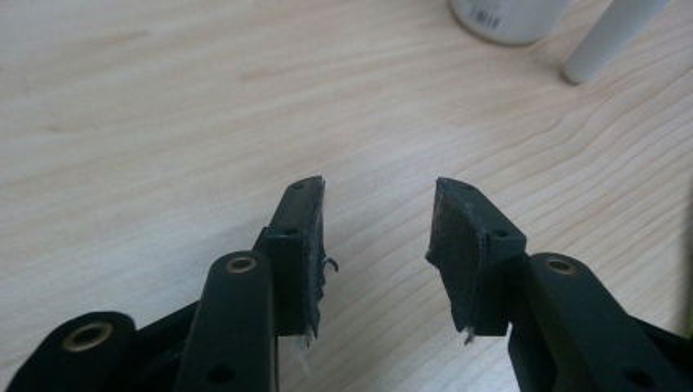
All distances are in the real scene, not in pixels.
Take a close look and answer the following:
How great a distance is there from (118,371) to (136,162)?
12.6 cm

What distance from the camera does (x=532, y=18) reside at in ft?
0.663

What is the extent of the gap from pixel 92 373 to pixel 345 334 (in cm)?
9.2

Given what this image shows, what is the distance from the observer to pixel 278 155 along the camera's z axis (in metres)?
0.165

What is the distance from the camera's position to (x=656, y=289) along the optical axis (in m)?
0.151

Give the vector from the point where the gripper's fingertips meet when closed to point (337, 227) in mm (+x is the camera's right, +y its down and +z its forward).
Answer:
(-14, 7, 38)

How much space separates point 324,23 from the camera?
213 millimetres

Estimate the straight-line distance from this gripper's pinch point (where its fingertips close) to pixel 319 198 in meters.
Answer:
0.025

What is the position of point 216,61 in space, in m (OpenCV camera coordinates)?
(-0.069, -0.073, 0.190)

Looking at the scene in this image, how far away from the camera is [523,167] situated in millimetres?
176

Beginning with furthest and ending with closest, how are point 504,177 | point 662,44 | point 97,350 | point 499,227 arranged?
point 662,44 > point 504,177 > point 499,227 > point 97,350

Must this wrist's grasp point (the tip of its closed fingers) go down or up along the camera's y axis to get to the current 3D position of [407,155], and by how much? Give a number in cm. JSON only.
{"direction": "up", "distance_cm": 2.6}

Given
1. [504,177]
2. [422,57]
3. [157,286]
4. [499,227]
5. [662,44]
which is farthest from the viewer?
[662,44]

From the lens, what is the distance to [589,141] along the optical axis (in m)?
0.189

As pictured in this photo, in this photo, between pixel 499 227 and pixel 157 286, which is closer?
pixel 499 227

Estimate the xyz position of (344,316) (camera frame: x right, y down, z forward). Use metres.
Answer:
(0.000, 0.046, 0.134)

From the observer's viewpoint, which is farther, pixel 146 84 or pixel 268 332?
pixel 146 84

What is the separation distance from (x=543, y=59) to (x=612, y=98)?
45mm

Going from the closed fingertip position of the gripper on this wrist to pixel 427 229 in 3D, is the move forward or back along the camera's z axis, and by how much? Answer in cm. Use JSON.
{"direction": "forward", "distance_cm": 4.1}

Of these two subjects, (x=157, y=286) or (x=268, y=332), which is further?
(x=157, y=286)

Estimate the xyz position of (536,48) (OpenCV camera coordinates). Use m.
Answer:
(0.121, -0.093, 0.221)

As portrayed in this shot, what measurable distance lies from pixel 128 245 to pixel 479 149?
16.4 cm

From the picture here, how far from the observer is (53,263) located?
0.133 m

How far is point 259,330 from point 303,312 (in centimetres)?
2.4

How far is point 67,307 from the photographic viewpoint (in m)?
0.126

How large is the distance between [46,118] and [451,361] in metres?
0.205

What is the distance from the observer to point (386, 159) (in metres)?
0.170
